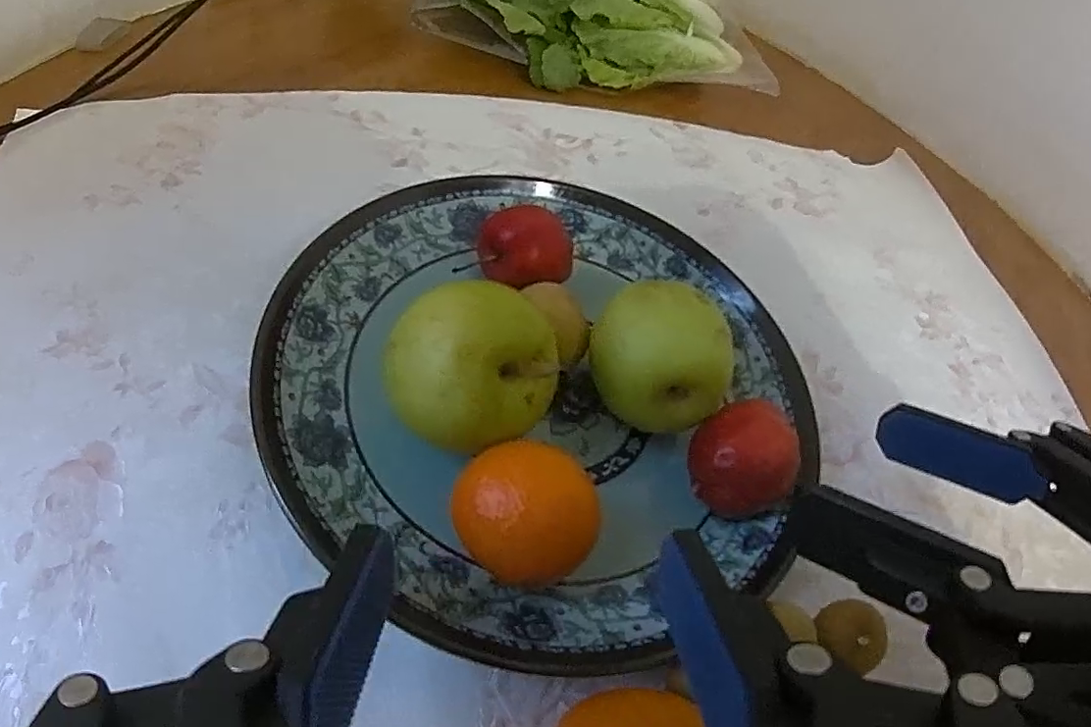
[request] If the red apple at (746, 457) tows the orange at (523, 505) behind it, which way is the pair heading in the image, left or right?
[reply] right
[request] In a mirror-image copy of this photo, is the red apple to the left or right of the orange at (523, 505)?
[reply] left
